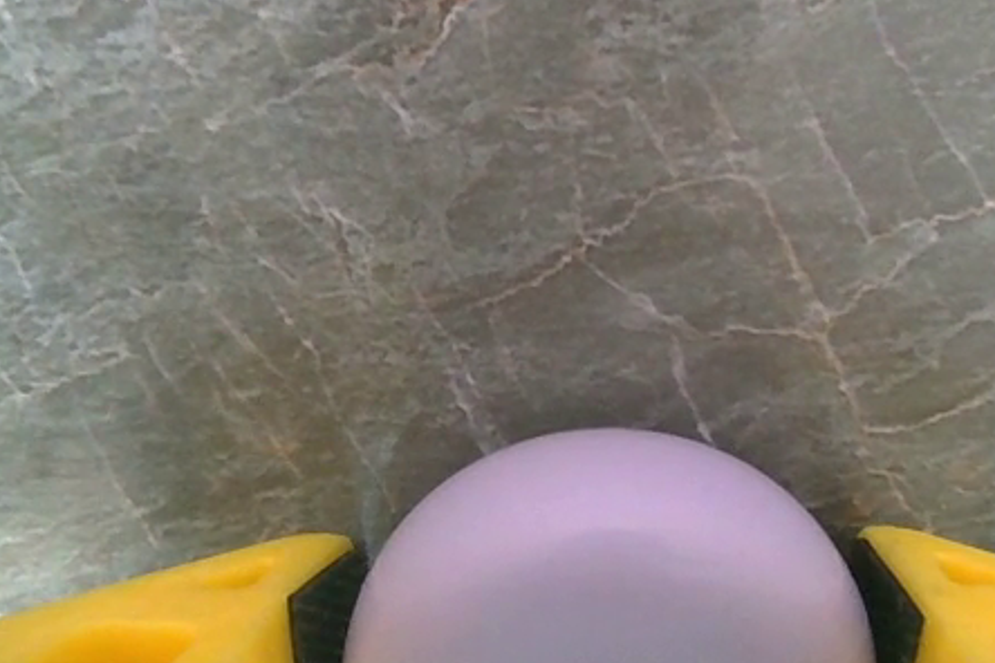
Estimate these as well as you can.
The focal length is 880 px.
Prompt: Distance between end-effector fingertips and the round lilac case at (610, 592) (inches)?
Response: 0.8 in

